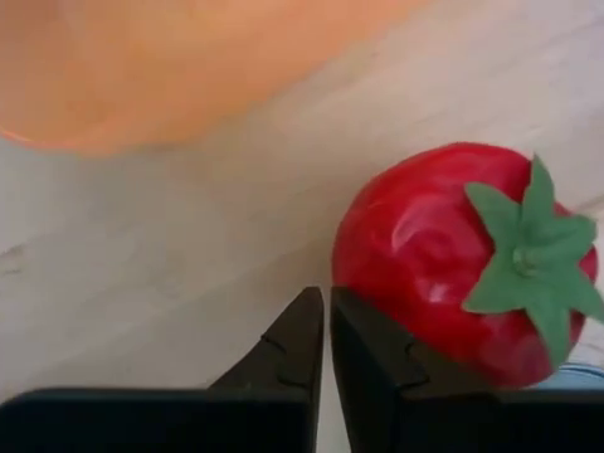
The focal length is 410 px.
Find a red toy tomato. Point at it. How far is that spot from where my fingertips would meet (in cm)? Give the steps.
Where the fingertips would meet: at (328, 301), depth ≈ 11.0 cm
Red toy tomato: at (464, 252), depth ≈ 8.9 cm
Ahead = object depth - fingertip depth = 8.9 - 11.0 = -2.1 cm
Right of the fingertips ≈ 2.8 cm
Down from the fingertips ≈ -1.4 cm
Distance = √(ahead² + right² + down²) = √((-2.1)² + 2.8² + (-1.4)²) = 3.8 cm
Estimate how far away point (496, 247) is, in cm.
8.8
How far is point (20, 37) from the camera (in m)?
0.137
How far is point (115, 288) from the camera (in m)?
0.147
